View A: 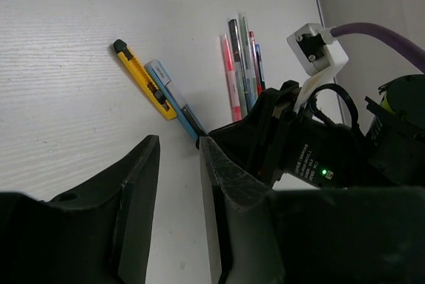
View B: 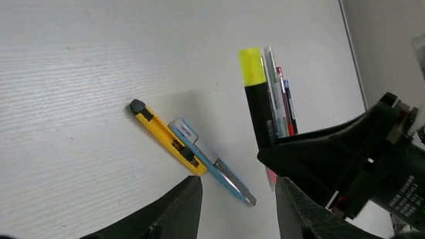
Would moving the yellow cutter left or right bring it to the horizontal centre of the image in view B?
right
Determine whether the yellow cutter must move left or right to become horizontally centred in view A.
right
